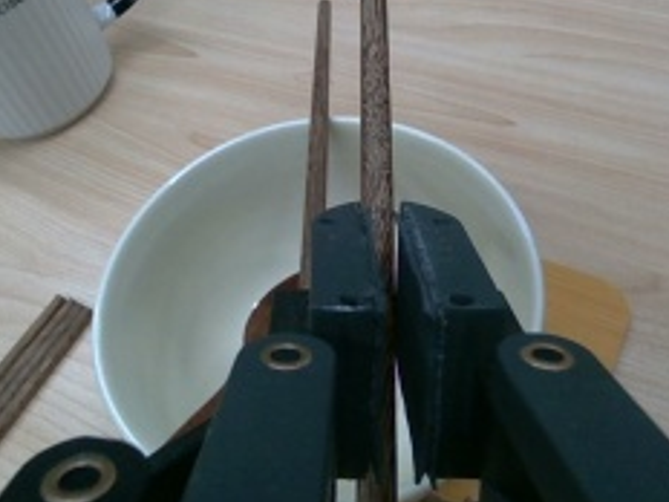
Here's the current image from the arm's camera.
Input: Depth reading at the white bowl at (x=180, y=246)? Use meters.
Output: 0.201 m
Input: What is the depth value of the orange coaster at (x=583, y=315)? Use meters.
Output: 0.222 m
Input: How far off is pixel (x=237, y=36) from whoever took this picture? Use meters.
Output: 0.345 m
